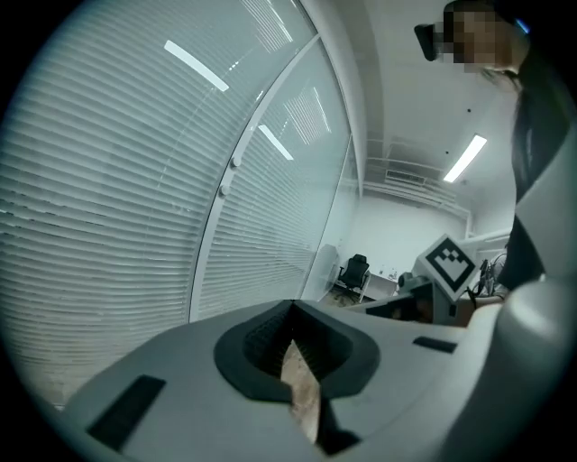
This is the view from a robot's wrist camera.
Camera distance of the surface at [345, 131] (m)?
~1.35 m.
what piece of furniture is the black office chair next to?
a white desk
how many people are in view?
one
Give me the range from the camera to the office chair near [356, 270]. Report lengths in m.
~3.28 m.
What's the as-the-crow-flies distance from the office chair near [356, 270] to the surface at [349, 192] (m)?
~2.15 m.
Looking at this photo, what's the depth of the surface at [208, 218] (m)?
~0.42 m.
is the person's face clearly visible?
no, it's pixelated
